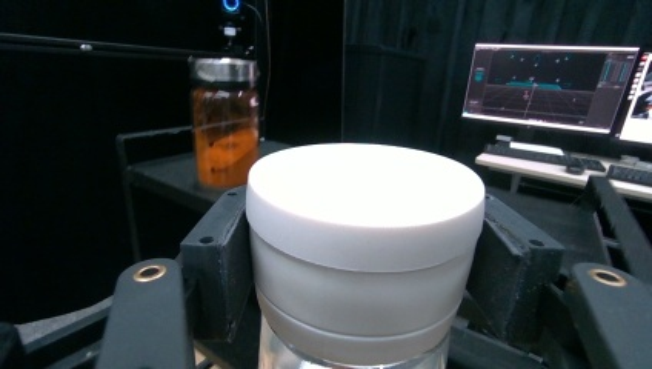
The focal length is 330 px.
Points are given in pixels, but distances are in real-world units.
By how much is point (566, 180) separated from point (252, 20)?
139.1 cm

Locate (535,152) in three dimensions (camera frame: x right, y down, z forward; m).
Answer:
(0.999, -0.156, 1.573)

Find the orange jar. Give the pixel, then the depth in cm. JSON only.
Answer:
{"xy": [225, 122], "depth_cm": 27.6}

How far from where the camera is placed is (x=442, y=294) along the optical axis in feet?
0.228

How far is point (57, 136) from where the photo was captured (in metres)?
0.930

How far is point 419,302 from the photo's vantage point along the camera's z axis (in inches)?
2.64

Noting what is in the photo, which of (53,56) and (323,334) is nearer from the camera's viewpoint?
(323,334)

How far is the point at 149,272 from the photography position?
0.068m

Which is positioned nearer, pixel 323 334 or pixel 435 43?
pixel 323 334

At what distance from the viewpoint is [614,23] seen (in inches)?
63.08

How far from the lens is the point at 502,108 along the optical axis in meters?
1.758

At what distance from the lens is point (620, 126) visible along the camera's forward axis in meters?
1.500

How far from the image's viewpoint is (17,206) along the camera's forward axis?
892 millimetres

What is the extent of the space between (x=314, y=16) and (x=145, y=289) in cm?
143.5

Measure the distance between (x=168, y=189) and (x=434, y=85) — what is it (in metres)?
2.161

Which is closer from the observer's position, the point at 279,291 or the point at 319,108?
the point at 279,291

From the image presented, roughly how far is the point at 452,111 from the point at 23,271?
2.183m

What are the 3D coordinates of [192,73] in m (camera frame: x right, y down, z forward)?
(-0.105, -0.090, 0.264)
